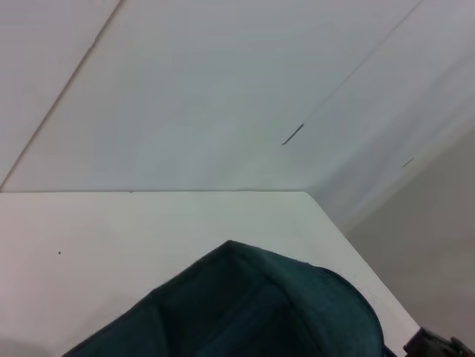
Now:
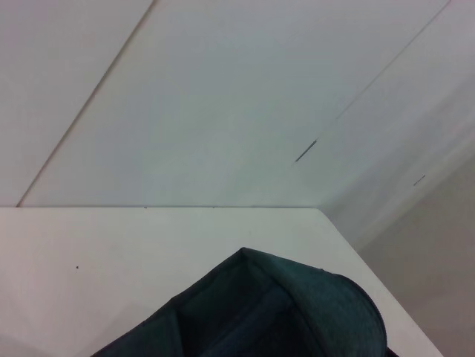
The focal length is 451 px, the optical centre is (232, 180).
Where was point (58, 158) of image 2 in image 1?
[37, 143]
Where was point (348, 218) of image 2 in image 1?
[336, 200]
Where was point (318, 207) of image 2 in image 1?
[306, 190]
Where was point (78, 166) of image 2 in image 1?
[59, 151]
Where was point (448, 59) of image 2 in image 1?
[437, 43]
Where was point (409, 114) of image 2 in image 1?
[397, 98]
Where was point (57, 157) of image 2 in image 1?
[37, 142]
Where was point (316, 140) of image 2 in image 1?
[303, 124]
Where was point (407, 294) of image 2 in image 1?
[393, 274]
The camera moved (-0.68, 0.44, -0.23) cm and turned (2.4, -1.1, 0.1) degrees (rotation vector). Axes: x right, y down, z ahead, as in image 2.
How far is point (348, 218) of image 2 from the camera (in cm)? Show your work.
In image 1: (336, 200)
Lens distortion: small
Corrected for the turn = (336, 200) rotated by (-2.4, 1.1, -0.1) degrees = (346, 219)
Shift in x = 346 − 348 = -2 px, too small to triangulate
Estimated depth ≈ 114.2 cm
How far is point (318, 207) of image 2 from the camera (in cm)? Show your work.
In image 1: (306, 190)
Lens distortion: small
Corrected for the turn = (306, 190) rotated by (-2.4, 1.1, -0.1) degrees = (315, 209)
Shift in x = 315 − 318 = -3 px, too small to triangulate
Estimated depth ≈ 92.1 cm
